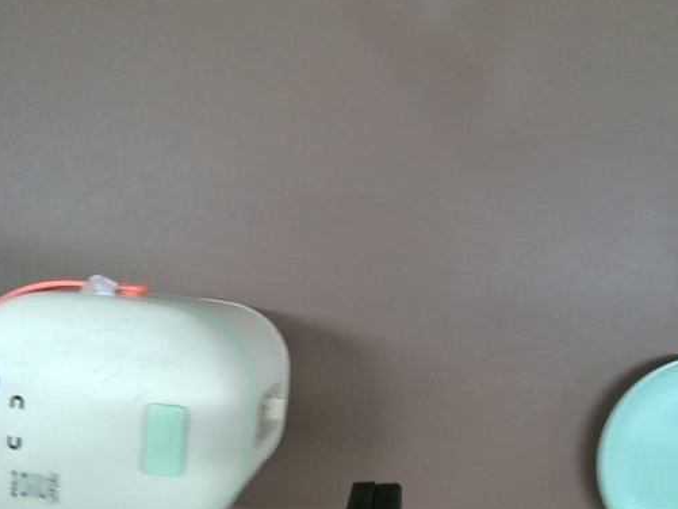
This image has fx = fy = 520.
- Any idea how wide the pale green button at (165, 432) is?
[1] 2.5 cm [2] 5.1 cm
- 1
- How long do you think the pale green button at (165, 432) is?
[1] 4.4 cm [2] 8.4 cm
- 1
